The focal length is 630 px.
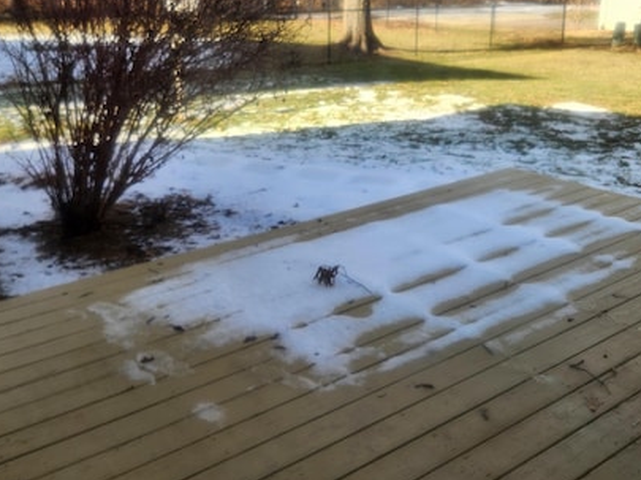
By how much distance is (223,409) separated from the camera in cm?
178

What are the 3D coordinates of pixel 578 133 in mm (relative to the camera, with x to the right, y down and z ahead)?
(2596, -1074, 6324)

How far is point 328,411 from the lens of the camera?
69.4 inches

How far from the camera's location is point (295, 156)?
5725mm

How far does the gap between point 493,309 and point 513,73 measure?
9335mm

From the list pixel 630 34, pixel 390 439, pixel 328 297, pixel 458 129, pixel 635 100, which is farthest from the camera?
pixel 630 34

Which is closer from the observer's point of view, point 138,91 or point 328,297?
point 328,297

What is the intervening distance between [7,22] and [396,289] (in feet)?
8.89

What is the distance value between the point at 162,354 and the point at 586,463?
1.28m

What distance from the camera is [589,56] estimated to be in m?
13.1

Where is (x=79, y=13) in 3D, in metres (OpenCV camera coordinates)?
(-1.28, -1.20, 3.25)

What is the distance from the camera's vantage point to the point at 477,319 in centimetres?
224

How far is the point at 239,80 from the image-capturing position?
4.89 m

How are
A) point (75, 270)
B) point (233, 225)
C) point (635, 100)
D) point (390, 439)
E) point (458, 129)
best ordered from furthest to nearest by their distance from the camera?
point (635, 100) → point (458, 129) → point (233, 225) → point (75, 270) → point (390, 439)

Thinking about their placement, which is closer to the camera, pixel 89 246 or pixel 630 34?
pixel 89 246

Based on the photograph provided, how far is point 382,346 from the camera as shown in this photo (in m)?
2.09

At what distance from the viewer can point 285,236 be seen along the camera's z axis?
305 cm

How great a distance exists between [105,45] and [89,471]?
2.49m

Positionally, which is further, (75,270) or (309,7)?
(309,7)

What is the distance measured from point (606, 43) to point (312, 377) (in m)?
15.8

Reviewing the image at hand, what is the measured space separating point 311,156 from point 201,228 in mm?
1952

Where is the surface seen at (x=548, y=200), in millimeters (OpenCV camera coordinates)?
(1259, -223, 3489)

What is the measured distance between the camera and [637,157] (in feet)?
17.9
